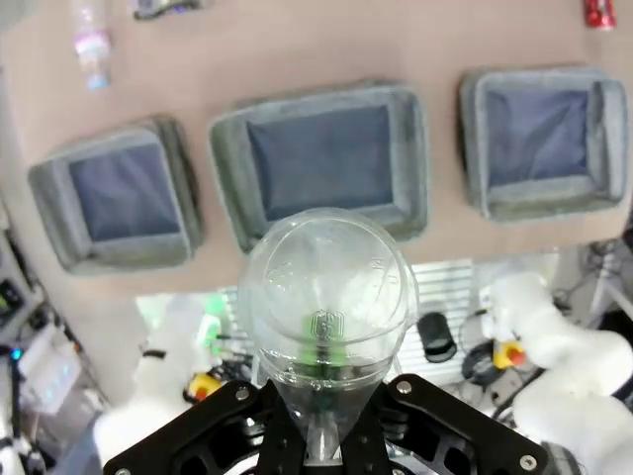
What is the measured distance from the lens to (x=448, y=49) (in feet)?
1.470

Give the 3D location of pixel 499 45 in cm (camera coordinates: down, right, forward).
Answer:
(-30.3, 27.9, 43.6)

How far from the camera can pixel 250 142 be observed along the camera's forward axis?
51.8cm

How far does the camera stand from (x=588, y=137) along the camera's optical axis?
1.554ft

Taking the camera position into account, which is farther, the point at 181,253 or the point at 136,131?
the point at 181,253

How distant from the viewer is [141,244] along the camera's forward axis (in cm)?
60.8

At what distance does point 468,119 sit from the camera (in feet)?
1.506

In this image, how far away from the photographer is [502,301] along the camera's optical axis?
0.726 m

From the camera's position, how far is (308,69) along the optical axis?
47.4 cm

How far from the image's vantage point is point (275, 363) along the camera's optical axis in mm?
99

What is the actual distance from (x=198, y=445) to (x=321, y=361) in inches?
1.64

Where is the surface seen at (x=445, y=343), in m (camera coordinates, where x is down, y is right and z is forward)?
(0.230, 0.309, 0.799)

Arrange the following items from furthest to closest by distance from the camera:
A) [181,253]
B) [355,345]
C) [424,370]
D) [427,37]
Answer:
[424,370], [181,253], [427,37], [355,345]

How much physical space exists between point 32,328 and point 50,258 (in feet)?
2.140

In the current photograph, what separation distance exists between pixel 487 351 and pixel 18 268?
2.422 meters

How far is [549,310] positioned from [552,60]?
47.4 cm

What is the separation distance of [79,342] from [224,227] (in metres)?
2.198

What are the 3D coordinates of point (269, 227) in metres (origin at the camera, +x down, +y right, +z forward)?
(-0.031, -0.073, 0.584)

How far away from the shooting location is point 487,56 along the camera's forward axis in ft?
1.467

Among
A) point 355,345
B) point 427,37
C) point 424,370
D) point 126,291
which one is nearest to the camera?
point 355,345

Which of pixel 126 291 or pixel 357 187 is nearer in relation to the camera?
pixel 357 187

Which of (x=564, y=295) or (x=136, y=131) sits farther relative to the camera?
(x=564, y=295)

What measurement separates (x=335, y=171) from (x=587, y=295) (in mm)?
2035
